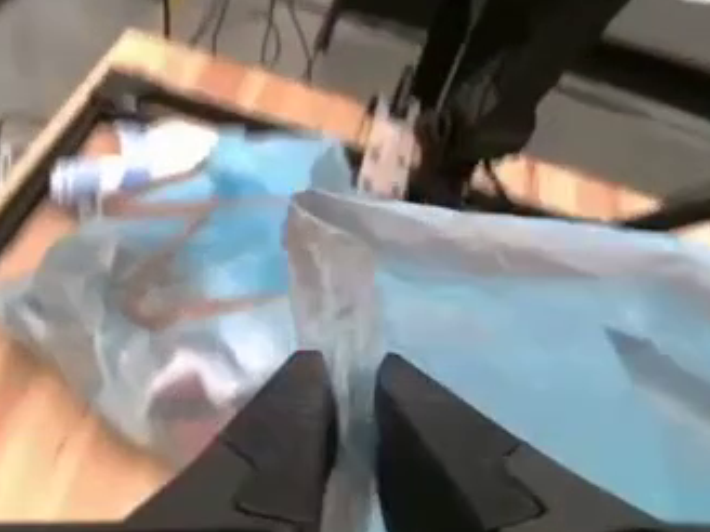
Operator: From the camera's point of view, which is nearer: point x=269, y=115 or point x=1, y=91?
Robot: point x=269, y=115
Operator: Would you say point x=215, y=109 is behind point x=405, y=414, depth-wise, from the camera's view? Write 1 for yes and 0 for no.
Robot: 1
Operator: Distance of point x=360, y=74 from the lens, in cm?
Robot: approximately 243.6 cm
